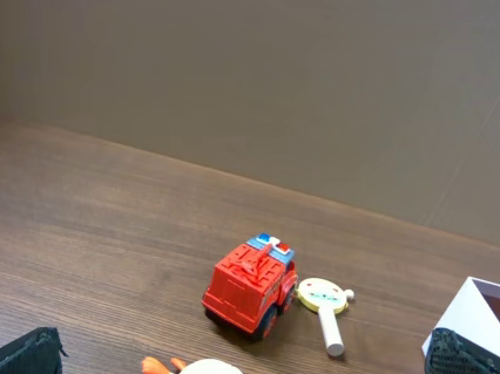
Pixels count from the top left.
Q: Tell me the sideways offset of the red toy at (254, 279) relative to the end effector. Answer in mm.
A: right 6mm
Q: how far till the fingertips are even with the red toy at (254, 279)
Answer in mm.
A: roughly 174mm
